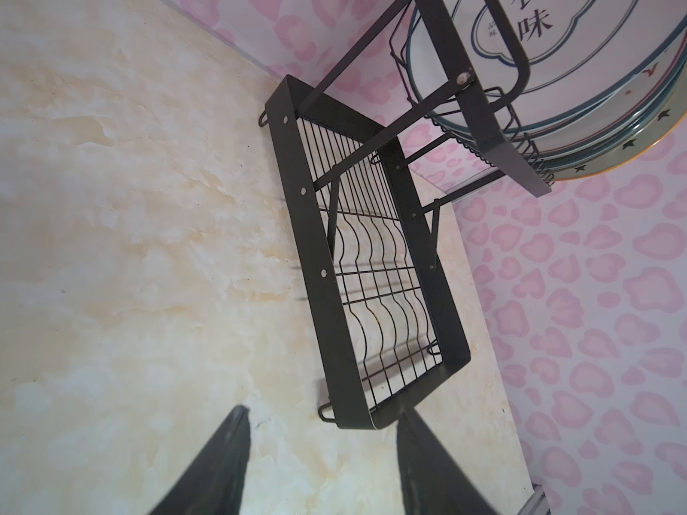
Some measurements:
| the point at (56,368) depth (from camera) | 182mm |
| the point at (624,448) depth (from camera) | 639mm |
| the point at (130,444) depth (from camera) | 198mm |
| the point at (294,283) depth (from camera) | 358mm |
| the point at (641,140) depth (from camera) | 346mm |
